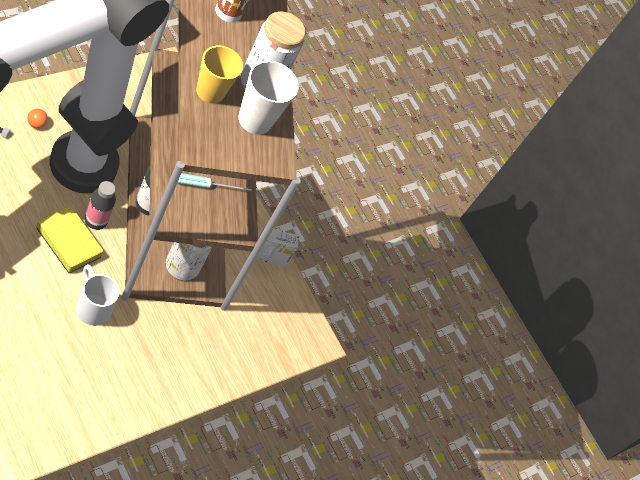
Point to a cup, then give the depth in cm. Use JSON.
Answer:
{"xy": [218, 73], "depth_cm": 200.8}

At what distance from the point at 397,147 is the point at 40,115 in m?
1.687

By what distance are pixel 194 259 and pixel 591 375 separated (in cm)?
163.3

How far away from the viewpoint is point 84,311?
2.217 meters

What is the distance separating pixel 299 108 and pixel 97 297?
1.675m

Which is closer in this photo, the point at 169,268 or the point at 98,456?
the point at 98,456

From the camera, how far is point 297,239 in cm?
239.6

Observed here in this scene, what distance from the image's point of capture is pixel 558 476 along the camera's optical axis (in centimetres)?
346.3

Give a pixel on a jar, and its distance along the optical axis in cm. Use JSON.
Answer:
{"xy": [276, 42], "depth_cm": 192.5}

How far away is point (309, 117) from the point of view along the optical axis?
12.545 ft

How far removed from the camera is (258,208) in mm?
2501

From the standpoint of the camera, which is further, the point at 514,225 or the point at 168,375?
the point at 514,225

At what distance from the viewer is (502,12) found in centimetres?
435.6

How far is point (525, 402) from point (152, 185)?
5.763 ft

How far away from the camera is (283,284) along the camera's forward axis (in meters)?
2.429

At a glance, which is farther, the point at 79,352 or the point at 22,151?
the point at 22,151

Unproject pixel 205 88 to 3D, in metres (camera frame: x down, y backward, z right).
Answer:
(-0.245, -1.969, -0.185)

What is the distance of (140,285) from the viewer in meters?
2.303

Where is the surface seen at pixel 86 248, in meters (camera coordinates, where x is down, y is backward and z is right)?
(0.016, -2.293, -0.440)
